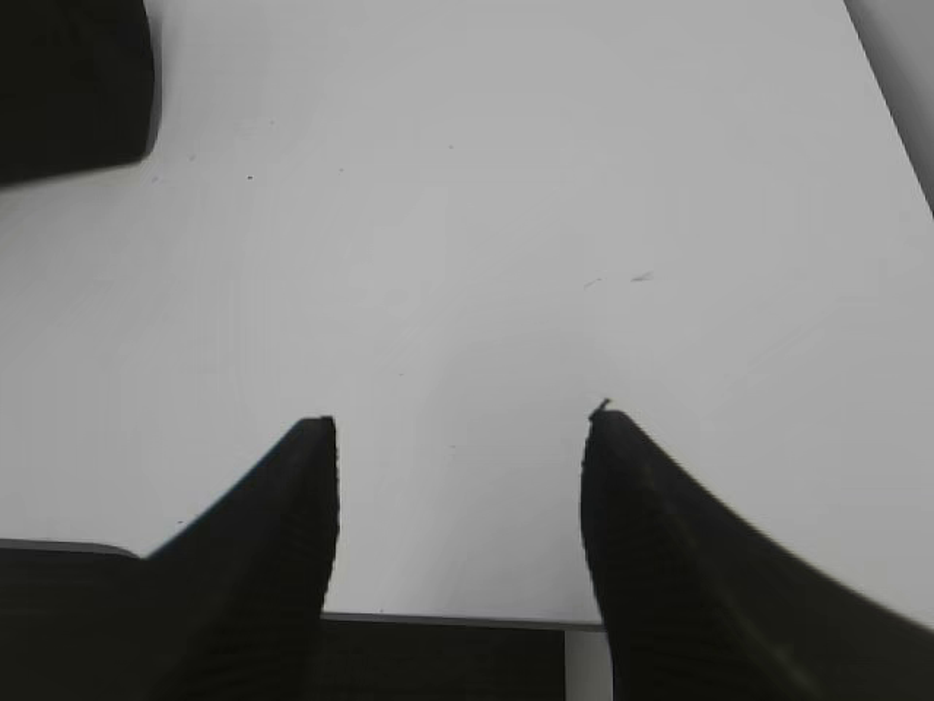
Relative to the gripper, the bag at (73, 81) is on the left.
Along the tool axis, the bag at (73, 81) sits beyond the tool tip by 31.2 cm.
